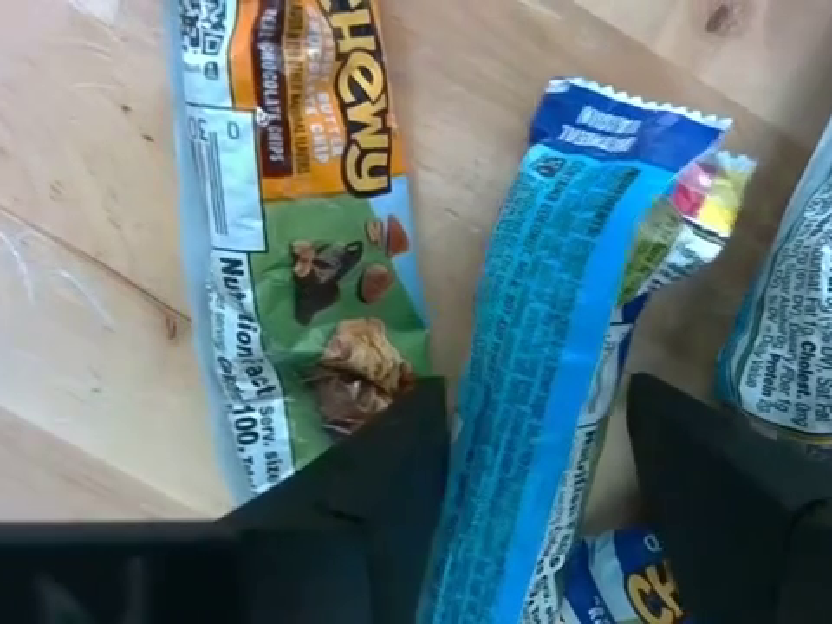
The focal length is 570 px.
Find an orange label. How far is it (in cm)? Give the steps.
Position in the image: (300, 113)
Endpoints: (243, 110), (386, 83)
Size in pixels = sqrt((386 - 243)^2 + (110 - 83)^2) = 146 px
Physical size ≈ 2.4 cm
Depth = focal length * physical size / size in pixels = 570 * 2.4 / 146 = 9.4 cm
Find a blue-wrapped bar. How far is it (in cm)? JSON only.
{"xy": [541, 330], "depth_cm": 8.0}
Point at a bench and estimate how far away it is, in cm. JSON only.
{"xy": [49, 347], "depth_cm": 12.4}
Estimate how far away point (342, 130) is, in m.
0.097
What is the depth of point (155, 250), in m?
0.114
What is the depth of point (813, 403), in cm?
8.2
